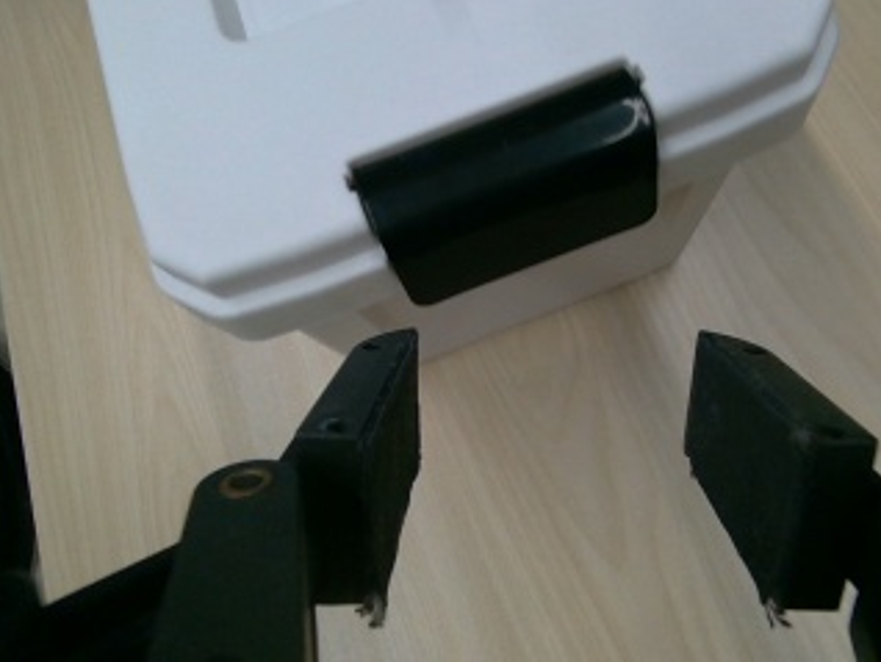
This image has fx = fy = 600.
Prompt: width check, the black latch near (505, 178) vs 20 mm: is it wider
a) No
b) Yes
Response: b)

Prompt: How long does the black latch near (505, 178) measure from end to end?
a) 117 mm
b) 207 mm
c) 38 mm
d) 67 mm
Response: d)

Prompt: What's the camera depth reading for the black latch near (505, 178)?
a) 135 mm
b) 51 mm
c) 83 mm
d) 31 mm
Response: a)

